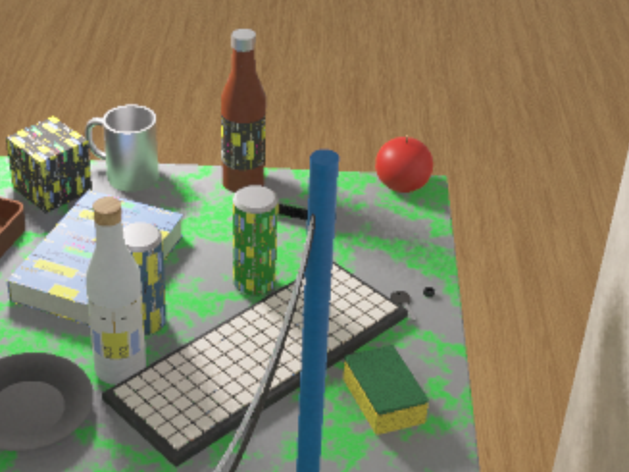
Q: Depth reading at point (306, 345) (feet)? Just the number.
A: 3.2
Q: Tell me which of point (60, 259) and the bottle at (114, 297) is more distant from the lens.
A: point (60, 259)
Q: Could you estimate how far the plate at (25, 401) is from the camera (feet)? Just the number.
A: 4.2
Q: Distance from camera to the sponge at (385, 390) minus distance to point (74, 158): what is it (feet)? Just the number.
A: -0.9
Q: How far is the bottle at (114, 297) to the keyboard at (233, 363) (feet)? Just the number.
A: 0.6
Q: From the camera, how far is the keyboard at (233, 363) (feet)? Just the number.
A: 4.4
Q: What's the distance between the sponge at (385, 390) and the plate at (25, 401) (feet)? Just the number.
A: 1.3
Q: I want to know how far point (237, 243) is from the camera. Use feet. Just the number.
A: 4.6
